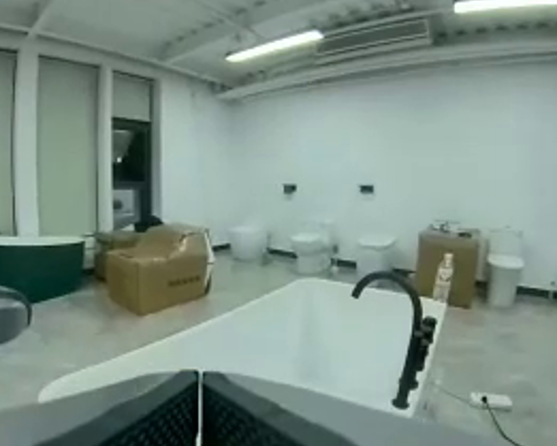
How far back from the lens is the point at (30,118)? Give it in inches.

approximately 102.8 inches

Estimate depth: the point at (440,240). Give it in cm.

approximately 304.1 centimeters

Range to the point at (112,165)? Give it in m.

approximately 3.638 meters

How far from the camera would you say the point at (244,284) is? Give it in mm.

approximately 3489 millimeters

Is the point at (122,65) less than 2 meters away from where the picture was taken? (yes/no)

no

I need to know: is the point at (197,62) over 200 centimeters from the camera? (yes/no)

yes

